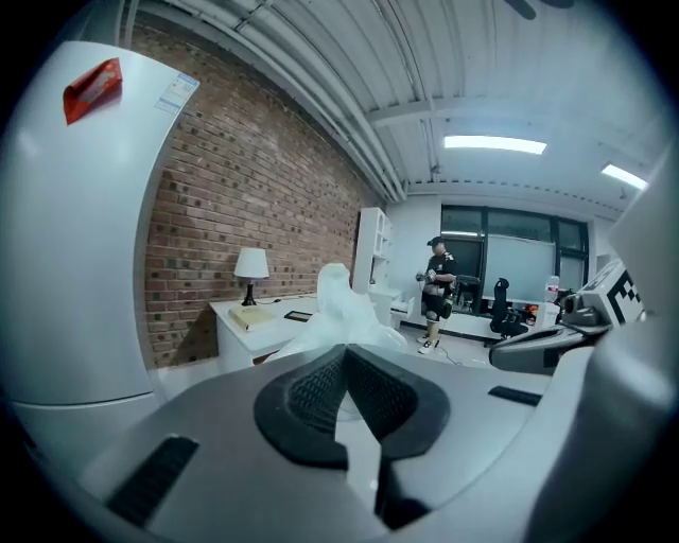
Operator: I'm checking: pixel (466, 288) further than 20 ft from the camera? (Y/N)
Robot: N
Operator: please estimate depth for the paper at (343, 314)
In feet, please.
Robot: 0.4
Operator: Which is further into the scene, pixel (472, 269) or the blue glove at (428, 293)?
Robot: can't see any blue glove
